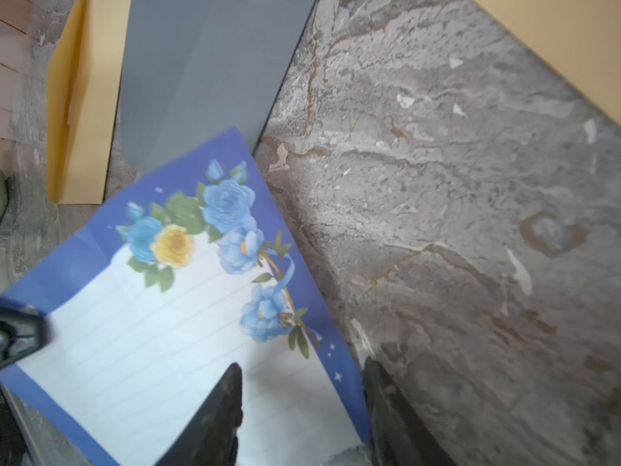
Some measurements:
distance camera the spot at pixel column 445, row 446
Answer in a sentence.
The z-distance from the camera to the spot at pixel column 445, row 446 is 8.6 cm.
Between the spot at pixel column 445, row 446 and the spot at pixel column 290, row 164, what's the distance? Answer in a sentence.
From the spot at pixel column 445, row 446 to the spot at pixel column 290, row 164 it is 11.8 cm.
Can you tell how far the spot at pixel column 313, row 430 is from the camera? Answer in a sentence.
The z-distance from the camera to the spot at pixel column 313, row 430 is 10.0 cm.
Compute the depth of the spot at pixel column 503, row 238 in camera coordinates. Answer in a sentence.
Measured from the camera, the spot at pixel column 503, row 238 is 8.3 cm away.
